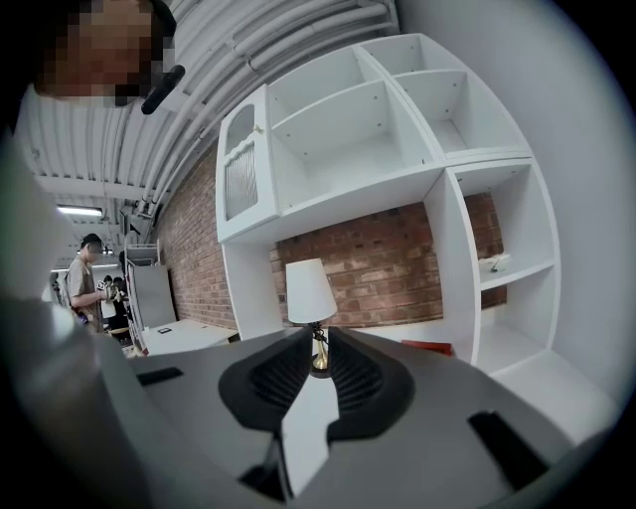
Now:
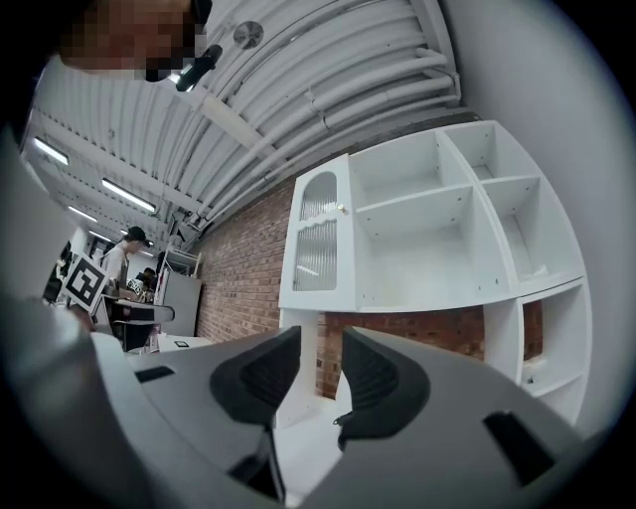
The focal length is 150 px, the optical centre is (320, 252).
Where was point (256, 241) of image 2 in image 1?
[204, 203]
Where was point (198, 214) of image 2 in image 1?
[144, 199]
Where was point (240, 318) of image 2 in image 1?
[208, 284]
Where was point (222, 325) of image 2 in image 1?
[195, 299]
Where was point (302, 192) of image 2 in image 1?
[226, 132]
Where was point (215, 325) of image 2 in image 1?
[190, 302]
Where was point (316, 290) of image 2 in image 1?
[243, 211]
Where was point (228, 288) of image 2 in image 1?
[190, 261]
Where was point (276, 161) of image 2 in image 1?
[207, 116]
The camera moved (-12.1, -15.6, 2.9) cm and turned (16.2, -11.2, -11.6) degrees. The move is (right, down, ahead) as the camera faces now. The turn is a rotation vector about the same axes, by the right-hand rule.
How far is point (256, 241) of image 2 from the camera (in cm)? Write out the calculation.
Match in image 1: (204, 203)
Lens distortion: too large to triangulate
Depth by eye ≈ 141.5 cm
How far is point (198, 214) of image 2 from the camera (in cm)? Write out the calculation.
Match in image 1: (144, 199)
Lens distortion: too large to triangulate
Depth by eye ≈ 210.6 cm
